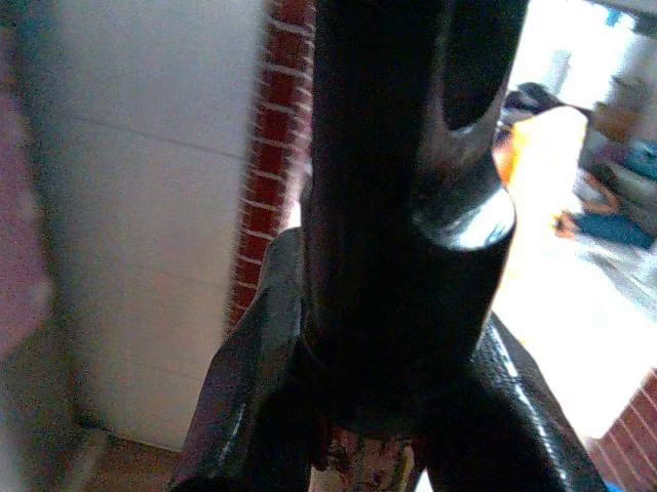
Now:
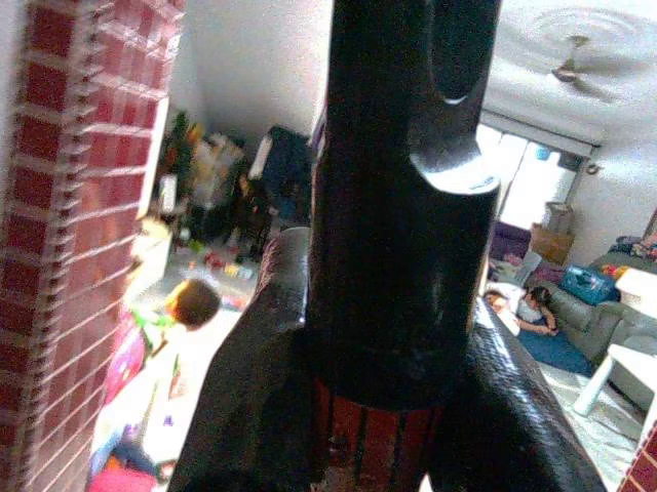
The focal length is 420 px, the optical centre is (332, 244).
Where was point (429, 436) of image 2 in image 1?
on the gripper
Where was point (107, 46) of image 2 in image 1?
out of view
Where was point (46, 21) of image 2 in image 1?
out of view
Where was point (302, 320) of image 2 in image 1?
on the gripper
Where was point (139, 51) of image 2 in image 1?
out of view
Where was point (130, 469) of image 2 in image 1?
hidden
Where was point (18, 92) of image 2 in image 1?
out of view
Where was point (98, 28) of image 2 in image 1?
out of view
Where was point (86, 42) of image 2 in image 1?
out of view
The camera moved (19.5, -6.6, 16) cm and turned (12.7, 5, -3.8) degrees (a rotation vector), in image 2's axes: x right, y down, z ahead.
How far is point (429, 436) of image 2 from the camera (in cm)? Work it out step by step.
Match in image 1: it moves with the camera, so can't triangulate
Estimated depth ≈ 6.0 cm
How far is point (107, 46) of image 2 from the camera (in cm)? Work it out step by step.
Match in image 1: out of view, so can't triangulate
Estimated depth ≈ 38.2 cm
